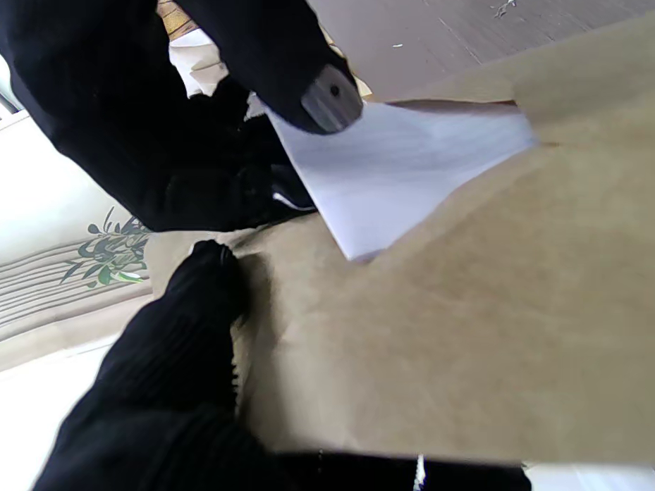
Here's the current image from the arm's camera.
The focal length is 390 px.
### Depth comparison between pixel <350, 102> and pixel <563, 31>: which is farther?
Pixel <563, 31>.

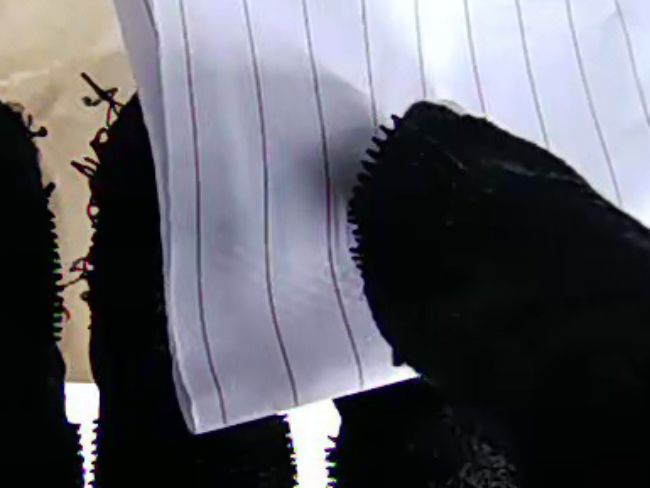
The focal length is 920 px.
### Depth comparison between pixel <574, 301> and pixel <255, 220>: which is farther?
Pixel <255, 220>.

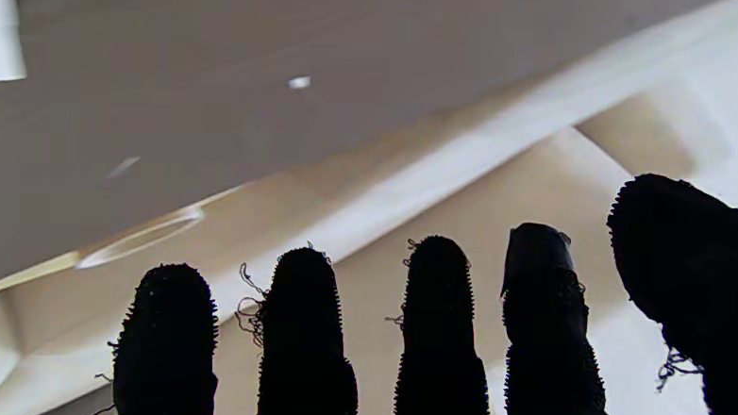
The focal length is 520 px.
### Depth comparison between pixel <45, 86> and pixel <447, 170>: which is farther?
Pixel <447, 170>.

